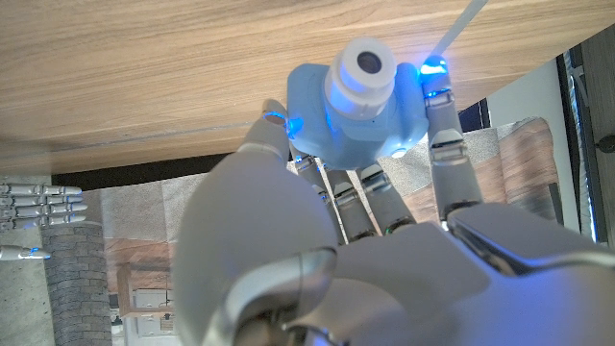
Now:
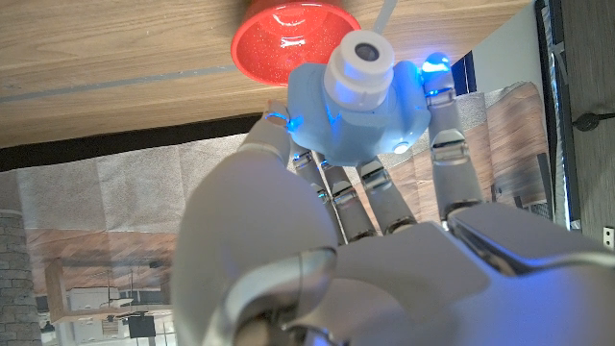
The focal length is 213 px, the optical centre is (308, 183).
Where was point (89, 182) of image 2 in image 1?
[155, 200]
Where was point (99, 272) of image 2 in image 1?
[160, 276]
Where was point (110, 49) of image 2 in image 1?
[205, 113]
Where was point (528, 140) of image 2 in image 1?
[540, 171]
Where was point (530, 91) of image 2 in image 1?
[541, 126]
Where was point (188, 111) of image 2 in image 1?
[239, 144]
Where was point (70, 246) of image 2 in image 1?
[137, 253]
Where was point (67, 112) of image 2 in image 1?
[150, 148]
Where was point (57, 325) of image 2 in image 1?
[124, 319]
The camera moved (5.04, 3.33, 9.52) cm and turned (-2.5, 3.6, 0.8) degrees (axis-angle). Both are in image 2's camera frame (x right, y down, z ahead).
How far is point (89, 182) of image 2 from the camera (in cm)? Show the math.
Match in image 1: (155, 200)
Lens distortion: small
With the camera's turn undone = (155, 200) rotated by (2.5, -3.6, -0.8) degrees = (134, 194)
Disparity in x = 134 − 89 = 45 px
Pixels from centre = 134 − 308 = -174 px
Depth = (focal length × move right − pixels from centre × move ahead) ÷ disparity = (213 × 5.04 − (-174) × 9.52) ÷ 45 = (1073.52 − (-1656.48)) ÷ 45 = 2730 ÷ 45 = 60.7 cm
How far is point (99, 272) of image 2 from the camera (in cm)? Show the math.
Match in image 1: (160, 276)
Lens distortion: small, but non-square pixels can throw off triangulation
Estimated depth ≈ 60.4 cm
